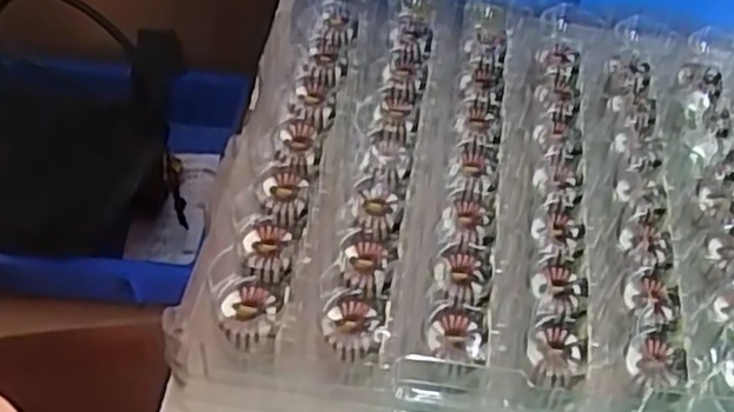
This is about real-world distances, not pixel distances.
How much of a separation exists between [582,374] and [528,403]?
0.03 metres

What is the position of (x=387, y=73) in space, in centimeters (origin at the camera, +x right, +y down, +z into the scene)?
(1.1, -6.8, 40.8)

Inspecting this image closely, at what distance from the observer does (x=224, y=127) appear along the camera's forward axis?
826 mm

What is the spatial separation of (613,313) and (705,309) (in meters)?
0.04

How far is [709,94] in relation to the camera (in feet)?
1.37

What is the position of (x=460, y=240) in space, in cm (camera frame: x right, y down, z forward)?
(4.1, 1.5, 33.6)

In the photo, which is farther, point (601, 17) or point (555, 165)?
point (601, 17)

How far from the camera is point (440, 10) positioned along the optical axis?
0.45m

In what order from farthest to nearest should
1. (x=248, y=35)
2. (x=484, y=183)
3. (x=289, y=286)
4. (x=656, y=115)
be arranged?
(x=248, y=35), (x=656, y=115), (x=484, y=183), (x=289, y=286)

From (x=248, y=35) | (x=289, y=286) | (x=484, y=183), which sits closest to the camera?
(x=289, y=286)

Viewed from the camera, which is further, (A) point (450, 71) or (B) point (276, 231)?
(A) point (450, 71)

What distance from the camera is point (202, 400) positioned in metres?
0.31

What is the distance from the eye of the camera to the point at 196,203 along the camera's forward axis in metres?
0.74

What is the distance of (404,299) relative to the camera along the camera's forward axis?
0.31 m

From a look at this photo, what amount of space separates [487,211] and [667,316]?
0.302 feet

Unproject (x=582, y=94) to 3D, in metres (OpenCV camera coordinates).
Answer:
(0.114, -0.059, 0.406)

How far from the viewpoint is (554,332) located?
30.5 centimetres

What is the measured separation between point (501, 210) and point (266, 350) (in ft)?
0.41

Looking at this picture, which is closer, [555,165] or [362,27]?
[555,165]

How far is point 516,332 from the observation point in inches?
12.04

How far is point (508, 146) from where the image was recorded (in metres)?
0.38

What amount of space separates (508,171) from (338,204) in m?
0.08

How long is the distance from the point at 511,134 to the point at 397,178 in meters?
0.07
